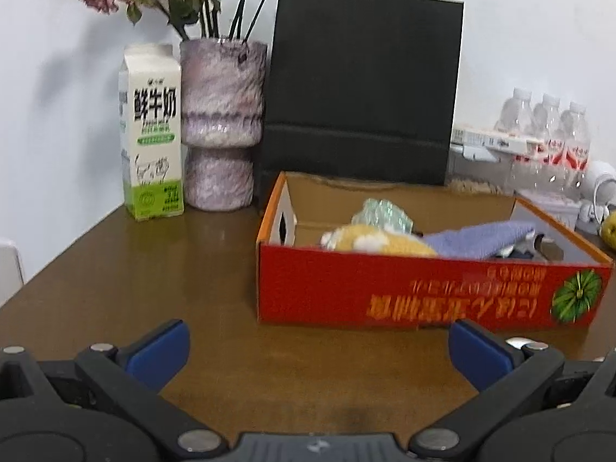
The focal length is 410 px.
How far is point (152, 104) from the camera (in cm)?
47.3
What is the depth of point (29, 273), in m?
0.733
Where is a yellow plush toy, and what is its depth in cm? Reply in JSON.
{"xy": [376, 241], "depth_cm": 33.1}
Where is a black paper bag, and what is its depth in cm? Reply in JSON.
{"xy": [365, 88], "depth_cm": 51.9}
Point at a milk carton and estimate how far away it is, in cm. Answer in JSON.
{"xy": [152, 132], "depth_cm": 48.6}
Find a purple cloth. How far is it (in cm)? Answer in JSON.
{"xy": [480, 235], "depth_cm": 38.2}
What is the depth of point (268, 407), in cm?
23.6
